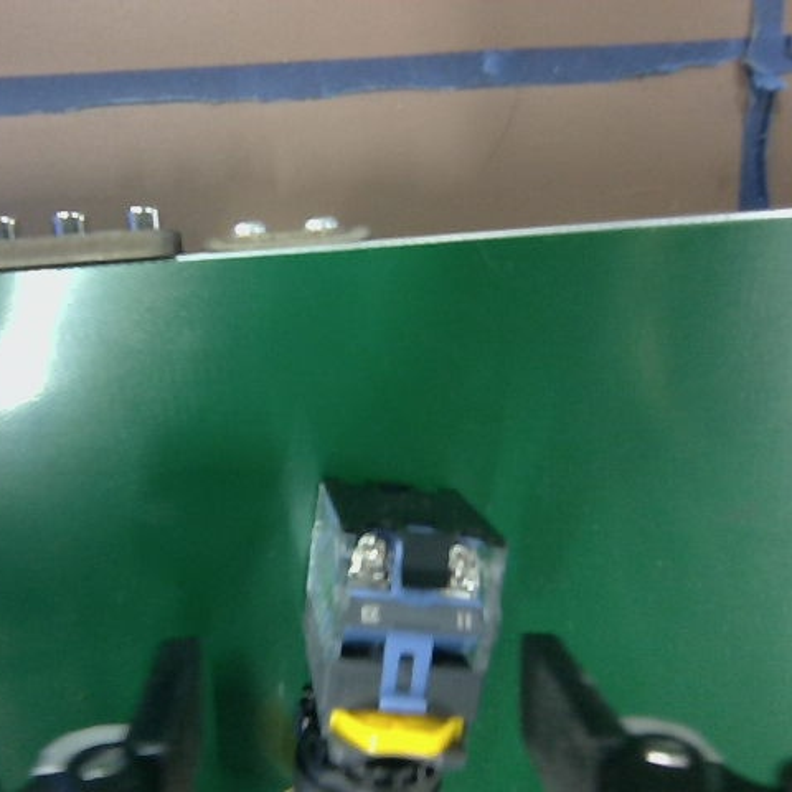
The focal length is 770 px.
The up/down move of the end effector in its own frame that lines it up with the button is 22mm up.
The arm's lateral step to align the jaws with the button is 7mm to the right.
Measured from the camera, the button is 136mm away.
